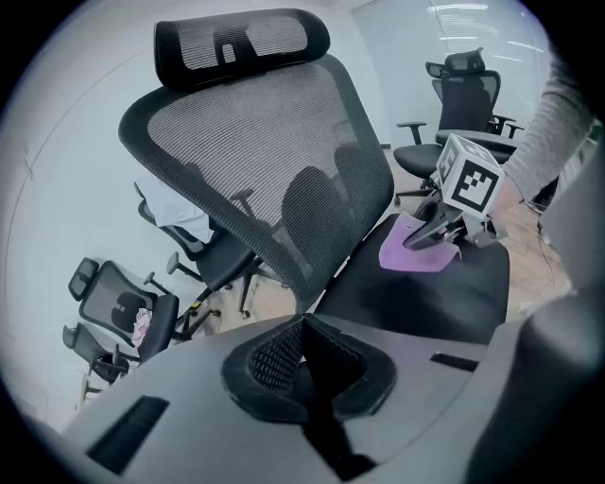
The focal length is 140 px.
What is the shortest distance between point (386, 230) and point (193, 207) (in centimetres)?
109.3

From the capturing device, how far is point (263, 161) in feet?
0.66

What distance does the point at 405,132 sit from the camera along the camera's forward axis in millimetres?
1535

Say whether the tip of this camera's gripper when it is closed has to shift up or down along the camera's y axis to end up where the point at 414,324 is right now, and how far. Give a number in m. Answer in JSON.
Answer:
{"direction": "down", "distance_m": 0.120}

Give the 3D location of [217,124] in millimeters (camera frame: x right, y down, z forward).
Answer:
(-127, -182, 158)

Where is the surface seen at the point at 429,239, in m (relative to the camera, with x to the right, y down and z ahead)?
(0.204, -0.008, 0.183)

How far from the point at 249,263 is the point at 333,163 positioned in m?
0.65

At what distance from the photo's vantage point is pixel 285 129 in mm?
208

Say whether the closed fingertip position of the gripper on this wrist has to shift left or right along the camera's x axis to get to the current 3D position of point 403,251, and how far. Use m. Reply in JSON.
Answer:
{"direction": "right", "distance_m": 0.175}

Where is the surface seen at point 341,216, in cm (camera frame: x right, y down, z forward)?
(8.7, -6.3, 30.4)

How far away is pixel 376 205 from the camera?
14.58 inches

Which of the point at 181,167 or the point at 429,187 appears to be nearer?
the point at 181,167

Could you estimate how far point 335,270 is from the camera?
0.34 meters

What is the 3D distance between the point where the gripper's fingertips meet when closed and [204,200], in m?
0.19

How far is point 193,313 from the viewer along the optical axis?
1.13 metres

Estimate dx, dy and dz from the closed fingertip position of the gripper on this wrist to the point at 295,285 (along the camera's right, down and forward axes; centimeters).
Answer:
(-2.0, 2.0, 13.9)

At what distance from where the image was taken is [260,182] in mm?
204

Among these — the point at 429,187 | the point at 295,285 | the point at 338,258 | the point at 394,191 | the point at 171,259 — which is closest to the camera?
the point at 295,285

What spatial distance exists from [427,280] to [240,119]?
1.683 feet

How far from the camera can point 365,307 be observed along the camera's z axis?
1.028 ft

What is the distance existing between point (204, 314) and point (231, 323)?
0.27 metres

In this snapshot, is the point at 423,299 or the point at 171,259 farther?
the point at 171,259

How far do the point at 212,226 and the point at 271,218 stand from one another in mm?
935

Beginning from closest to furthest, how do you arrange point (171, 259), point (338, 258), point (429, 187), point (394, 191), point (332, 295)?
point (338, 258) → point (332, 295) → point (171, 259) → point (429, 187) → point (394, 191)

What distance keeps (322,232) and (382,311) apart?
233 millimetres

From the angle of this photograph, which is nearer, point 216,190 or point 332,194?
point 216,190

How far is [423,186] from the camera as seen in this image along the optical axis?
1.01 m
